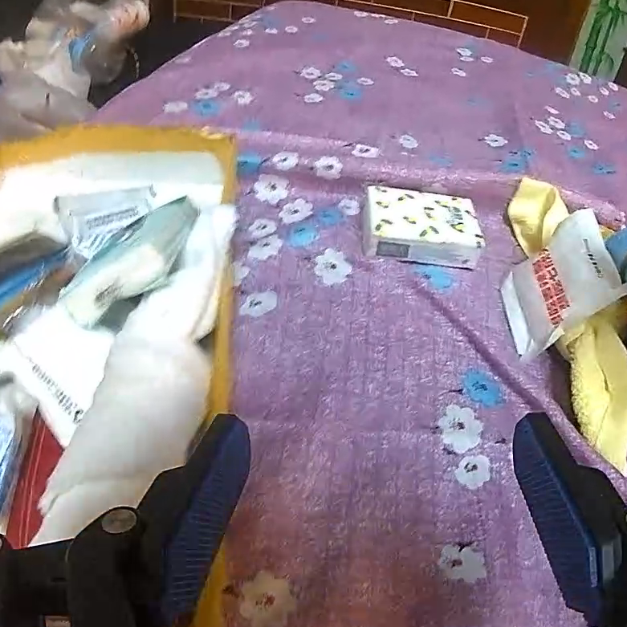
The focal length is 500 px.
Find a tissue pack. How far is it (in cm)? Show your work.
Position in the image: (423, 238)
Opposite edges: (364, 219), (483, 236)
Size in the image = √((483 - 364)² + (236 - 219)²) = 120 px
Real size ≈ 7.5 cm
Depth = focal length · real size / size in the image = 500 · 7.5 / 120 = 31.2 cm
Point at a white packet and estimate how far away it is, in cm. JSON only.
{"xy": [562, 278], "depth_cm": 26.7}
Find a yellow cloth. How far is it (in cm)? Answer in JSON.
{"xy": [602, 401], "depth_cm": 23.4}
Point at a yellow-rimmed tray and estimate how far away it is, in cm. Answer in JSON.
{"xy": [225, 278], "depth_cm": 21.1}
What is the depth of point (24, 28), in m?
0.89
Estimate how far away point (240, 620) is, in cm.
15.4
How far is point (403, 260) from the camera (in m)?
0.31
